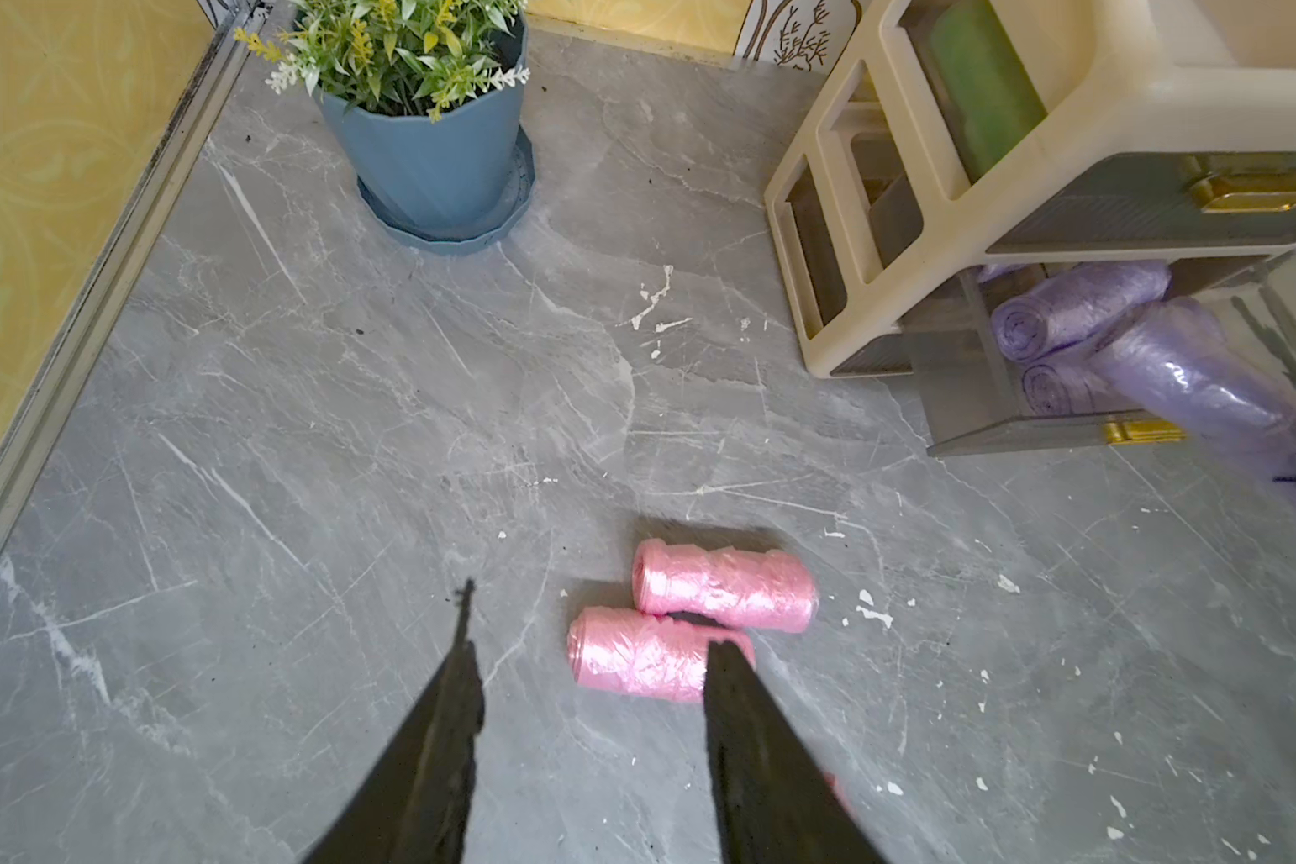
Physically, the pink roll at (741, 587) is about 10.5 cm in length.
